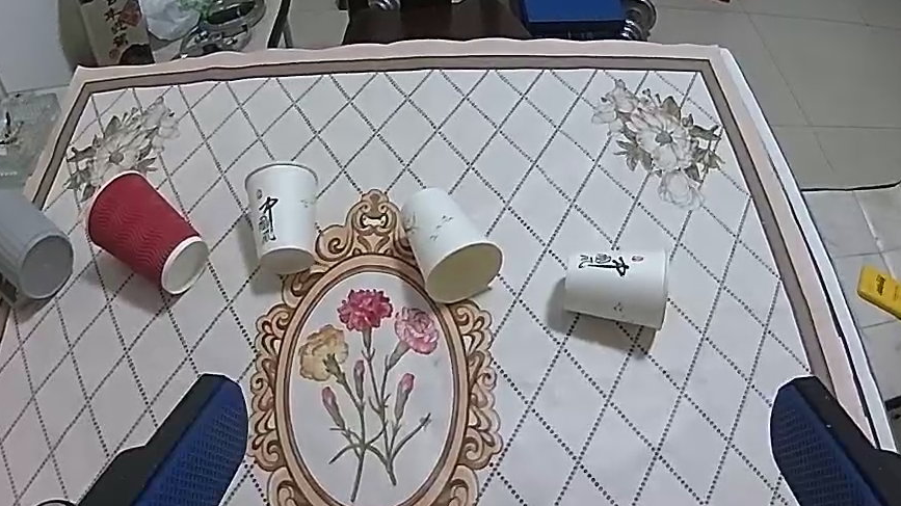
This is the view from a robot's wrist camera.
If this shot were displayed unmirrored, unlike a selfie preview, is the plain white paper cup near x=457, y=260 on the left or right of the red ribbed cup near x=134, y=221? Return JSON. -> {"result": "right"}
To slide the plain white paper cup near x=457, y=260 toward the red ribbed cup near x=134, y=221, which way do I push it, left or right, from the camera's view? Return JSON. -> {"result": "left"}
